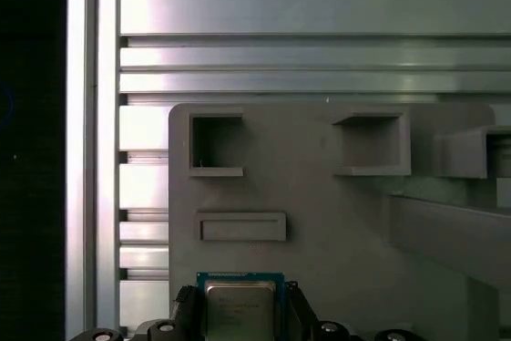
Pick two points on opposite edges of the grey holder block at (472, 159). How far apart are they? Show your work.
Actual size ~ 2.8 cm
Endpoints: (472, 129), (472, 178)
Size in pixels = 178 - 129 = 49 px
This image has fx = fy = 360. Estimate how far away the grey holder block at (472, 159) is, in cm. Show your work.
Distance = focal length * actual size / size in pixels = 360 * 2.8 / 49 = 20.6 cm
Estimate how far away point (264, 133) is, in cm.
23.9
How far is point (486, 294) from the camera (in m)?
0.236
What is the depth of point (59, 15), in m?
1.106
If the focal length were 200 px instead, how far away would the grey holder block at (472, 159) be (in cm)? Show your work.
Distance = focal length * actual size / size in pixels = 200 * 2.8 / 49 = 11.4 cm
